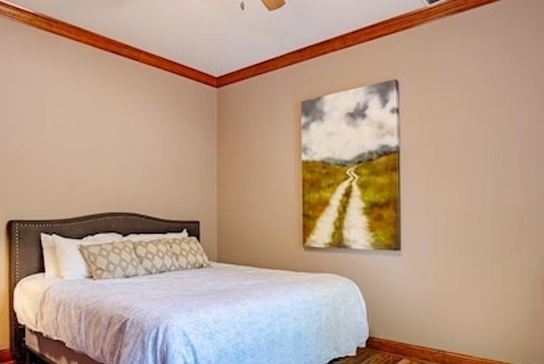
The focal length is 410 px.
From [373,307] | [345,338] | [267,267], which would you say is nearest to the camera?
[345,338]

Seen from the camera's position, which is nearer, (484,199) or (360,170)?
(484,199)

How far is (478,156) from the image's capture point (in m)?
3.33

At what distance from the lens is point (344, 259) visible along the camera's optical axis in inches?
156

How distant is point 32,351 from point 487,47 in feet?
14.1

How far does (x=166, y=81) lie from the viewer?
4.64m

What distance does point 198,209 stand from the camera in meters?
4.89

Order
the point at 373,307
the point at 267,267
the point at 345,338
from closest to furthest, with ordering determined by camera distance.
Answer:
the point at 345,338 < the point at 373,307 < the point at 267,267

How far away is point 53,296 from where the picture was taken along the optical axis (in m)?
2.67

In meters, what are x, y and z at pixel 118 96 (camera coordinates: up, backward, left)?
(0.86, -4.17, 1.57)

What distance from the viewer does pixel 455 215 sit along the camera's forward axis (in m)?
3.39

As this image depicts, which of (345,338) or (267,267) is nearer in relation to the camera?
(345,338)

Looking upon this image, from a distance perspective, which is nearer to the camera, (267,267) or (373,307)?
(373,307)

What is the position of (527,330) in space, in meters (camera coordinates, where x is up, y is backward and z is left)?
(-1.09, -3.02, -1.87)

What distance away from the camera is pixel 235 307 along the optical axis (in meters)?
2.24

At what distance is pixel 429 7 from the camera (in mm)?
3572

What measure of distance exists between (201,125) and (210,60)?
79 centimetres

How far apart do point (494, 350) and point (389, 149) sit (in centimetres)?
182

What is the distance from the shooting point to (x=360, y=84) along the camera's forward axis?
400 centimetres

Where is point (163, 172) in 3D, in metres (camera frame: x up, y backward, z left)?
(0.10, -4.54, 1.22)

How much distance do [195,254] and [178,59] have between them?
2173 mm

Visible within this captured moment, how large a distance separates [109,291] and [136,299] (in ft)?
1.22

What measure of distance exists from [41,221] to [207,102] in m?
2.46
